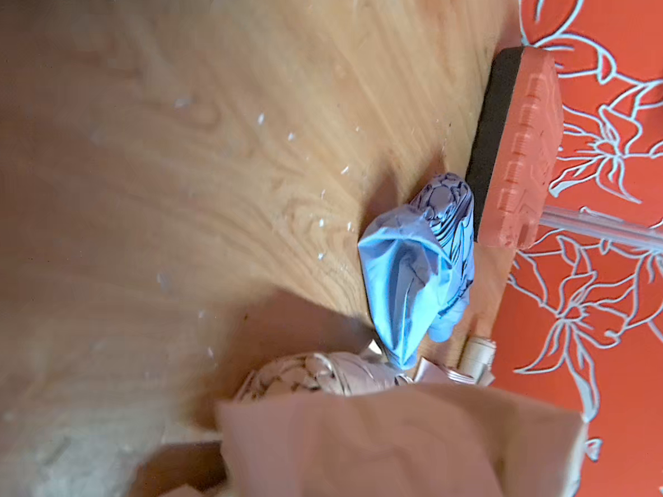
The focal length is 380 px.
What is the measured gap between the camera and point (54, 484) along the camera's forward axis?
0.440 feet

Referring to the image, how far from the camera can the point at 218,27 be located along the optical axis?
14.2 cm

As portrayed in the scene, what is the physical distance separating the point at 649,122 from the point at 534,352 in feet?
1.64

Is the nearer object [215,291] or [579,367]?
[215,291]

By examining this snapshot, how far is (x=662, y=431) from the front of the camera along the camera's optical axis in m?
0.62

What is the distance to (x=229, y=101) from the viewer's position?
0.15 m

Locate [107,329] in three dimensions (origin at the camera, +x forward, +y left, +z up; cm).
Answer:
(13.6, 7.0, -2.5)

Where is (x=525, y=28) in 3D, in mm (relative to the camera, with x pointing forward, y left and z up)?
(458, -249, 264)

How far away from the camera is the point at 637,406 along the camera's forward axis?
25.87 inches

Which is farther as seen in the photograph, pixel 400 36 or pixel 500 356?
pixel 500 356

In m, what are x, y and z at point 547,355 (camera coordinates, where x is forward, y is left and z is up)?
(0.770, -0.489, -0.228)

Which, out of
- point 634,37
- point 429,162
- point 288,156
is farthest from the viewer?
point 634,37

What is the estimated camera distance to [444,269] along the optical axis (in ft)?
0.74

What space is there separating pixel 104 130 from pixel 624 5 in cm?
51.0

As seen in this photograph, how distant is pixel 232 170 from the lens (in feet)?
0.52

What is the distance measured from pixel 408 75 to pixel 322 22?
0.09 meters

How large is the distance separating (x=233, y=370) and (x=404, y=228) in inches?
4.58

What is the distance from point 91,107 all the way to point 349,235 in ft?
0.47

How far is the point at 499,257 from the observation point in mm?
652

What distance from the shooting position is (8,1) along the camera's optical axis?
0.336 feet

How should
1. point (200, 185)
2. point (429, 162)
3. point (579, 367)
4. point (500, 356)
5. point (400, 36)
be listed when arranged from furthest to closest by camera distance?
1. point (500, 356)
2. point (579, 367)
3. point (429, 162)
4. point (400, 36)
5. point (200, 185)

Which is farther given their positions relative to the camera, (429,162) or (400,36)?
(429,162)

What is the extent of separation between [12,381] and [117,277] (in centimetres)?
3.5
